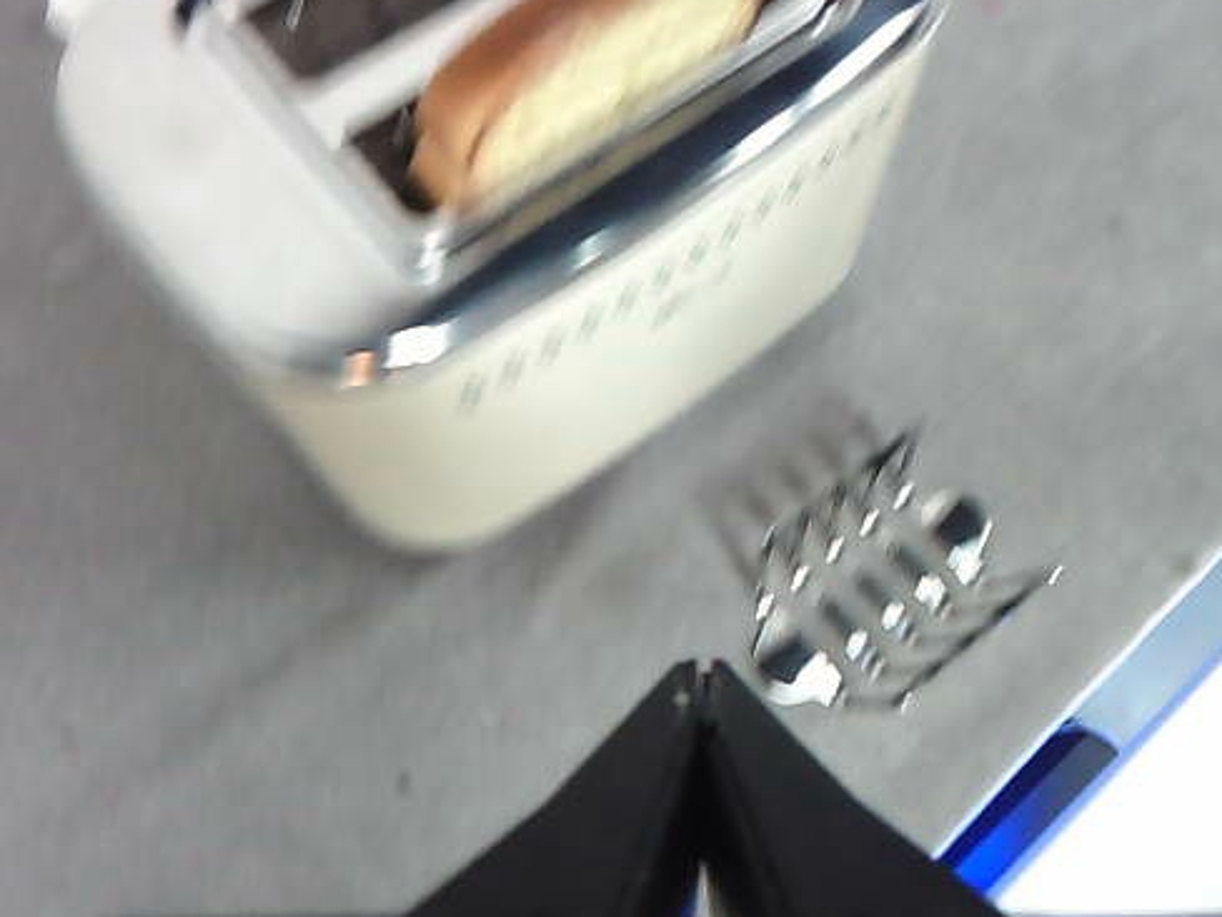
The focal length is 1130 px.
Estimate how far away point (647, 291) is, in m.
0.333
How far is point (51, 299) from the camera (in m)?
0.487
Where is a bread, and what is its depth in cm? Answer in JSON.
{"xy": [592, 53], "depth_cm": 29.1}
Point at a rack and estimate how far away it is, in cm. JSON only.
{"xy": [870, 577], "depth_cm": 45.8}
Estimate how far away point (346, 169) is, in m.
0.301
